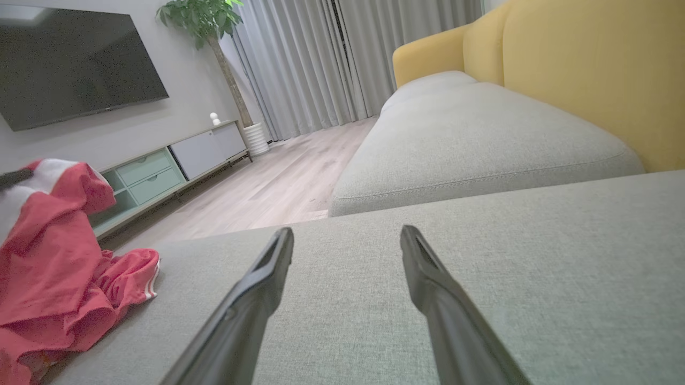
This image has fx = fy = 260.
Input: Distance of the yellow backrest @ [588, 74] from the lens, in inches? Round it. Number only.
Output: 21
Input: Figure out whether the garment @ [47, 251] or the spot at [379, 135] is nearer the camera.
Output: garment @ [47, 251]
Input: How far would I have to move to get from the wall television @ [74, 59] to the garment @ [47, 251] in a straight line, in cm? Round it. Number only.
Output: 241
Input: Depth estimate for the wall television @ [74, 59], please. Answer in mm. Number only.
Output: 1730
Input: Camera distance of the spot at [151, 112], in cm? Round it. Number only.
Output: 231
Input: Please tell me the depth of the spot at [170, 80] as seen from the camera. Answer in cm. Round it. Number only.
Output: 251
